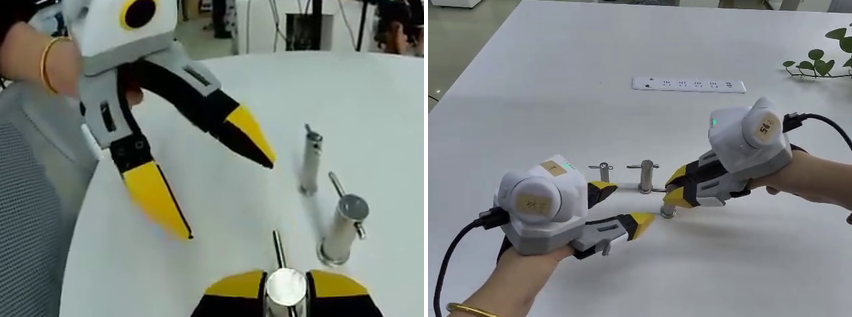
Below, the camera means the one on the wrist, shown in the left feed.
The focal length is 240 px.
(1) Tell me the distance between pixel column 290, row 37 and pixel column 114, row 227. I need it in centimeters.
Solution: About 230.5 centimeters.
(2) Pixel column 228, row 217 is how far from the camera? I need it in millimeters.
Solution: Approximately 206 millimeters.
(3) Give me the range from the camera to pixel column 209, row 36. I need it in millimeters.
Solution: I'd say 3415 millimeters.
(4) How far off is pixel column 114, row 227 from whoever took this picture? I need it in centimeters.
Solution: That's 22.1 centimeters.
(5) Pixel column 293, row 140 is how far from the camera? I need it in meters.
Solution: About 0.265 meters from the camera.
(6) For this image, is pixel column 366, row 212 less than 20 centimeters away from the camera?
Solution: Yes
